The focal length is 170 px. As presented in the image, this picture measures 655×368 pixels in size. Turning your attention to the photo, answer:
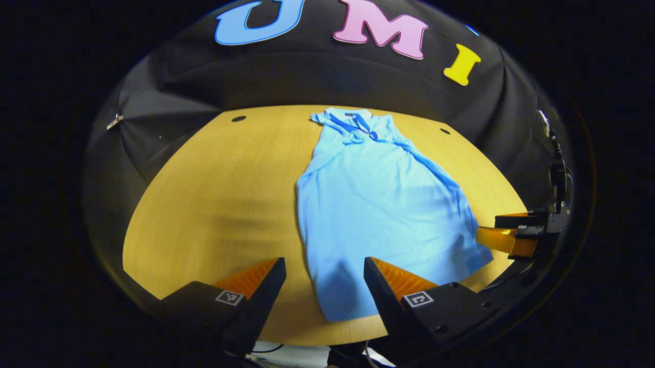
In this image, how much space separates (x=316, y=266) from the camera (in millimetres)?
164

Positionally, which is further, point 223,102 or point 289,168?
point 223,102

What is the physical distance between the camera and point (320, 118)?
435mm

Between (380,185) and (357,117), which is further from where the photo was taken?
(357,117)

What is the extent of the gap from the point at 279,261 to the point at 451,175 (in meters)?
0.401

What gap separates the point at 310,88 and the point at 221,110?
0.387 metres

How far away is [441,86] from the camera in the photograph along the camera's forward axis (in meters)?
0.445

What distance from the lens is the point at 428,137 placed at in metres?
0.462

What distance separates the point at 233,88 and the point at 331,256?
673mm

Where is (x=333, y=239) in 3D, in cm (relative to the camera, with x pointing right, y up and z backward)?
(0.3, -7.1, -19.1)

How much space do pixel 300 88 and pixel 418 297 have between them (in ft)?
2.172

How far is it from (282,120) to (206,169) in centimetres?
27.8

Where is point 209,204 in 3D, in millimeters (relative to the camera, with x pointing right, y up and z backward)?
(-191, -30, -207)

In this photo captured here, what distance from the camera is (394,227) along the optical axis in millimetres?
208

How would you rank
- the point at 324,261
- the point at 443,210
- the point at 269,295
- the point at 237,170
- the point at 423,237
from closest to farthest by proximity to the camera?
the point at 269,295, the point at 324,261, the point at 423,237, the point at 443,210, the point at 237,170

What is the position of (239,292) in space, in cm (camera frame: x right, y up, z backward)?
(-5.6, -7.3, -6.9)

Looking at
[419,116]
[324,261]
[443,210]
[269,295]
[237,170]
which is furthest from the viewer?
[419,116]

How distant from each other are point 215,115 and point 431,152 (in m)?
0.807

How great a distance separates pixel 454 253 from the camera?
0.573ft

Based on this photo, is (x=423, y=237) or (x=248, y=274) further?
(x=423, y=237)

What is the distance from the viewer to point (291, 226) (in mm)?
201

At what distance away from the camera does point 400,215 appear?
22.4cm

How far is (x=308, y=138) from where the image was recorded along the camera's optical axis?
0.365 m
